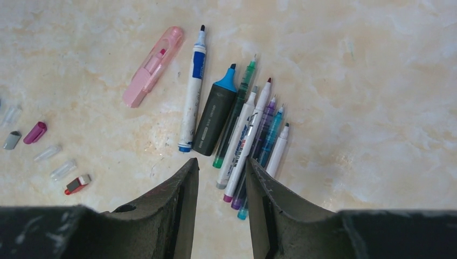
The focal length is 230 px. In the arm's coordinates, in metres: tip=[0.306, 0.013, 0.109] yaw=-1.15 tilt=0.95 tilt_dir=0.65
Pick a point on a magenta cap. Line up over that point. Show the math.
Magenta cap: pixel (40, 129)
Where the gripper would land: (252, 155)
Offset right in the picture ≈ -0.308 m
Offset up in the picture ≈ 0.032 m
Picture right, in the arm's axes = (cos(yaw), sin(yaw)) = (cos(-1.15), sin(-1.15)) = (0.408, -0.913)
Picture up, in the arm's axes = (-sin(yaw), cos(yaw)) = (0.913, 0.408)
Move = offset right × picture right + offset up × picture up = -0.308 × (0.408, -0.913) + 0.032 × (0.913, 0.408) = (-0.096, 0.294) m
Goal = tip + move = (0.306, 0.013) + (-0.096, 0.294) = (0.210, 0.307) m
Distance to move = √((-0.096)² + 0.294²) = 0.309 m
Lined up before the move (within 0.02 m)? 0.309 ≥ 0.02, so no
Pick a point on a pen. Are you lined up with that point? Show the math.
Pen: pixel (197, 64)
Where the gripper would land: (252, 155)
Offset right in the picture ≈ -0.056 m
Offset up in the picture ≈ 0.095 m
Picture right, in the arm's axes = (cos(yaw), sin(yaw)) = (cos(-1.15), sin(-1.15)) = (0.408, -0.913)
Picture up, in the arm's axes = (-sin(yaw), cos(yaw)) = (0.913, 0.408)
Move = offset right × picture right + offset up × picture up = -0.056 × (0.408, -0.913) + 0.095 × (0.913, 0.408) = (0.064, 0.090) m
Goal = tip + move = (0.306, 0.013) + (0.064, 0.090) = (0.370, 0.103) m
Distance to move = √(0.064² + 0.090²) = 0.110 m
Lined up (within 0.02 m)? 0.110 ≥ 0.02, so no
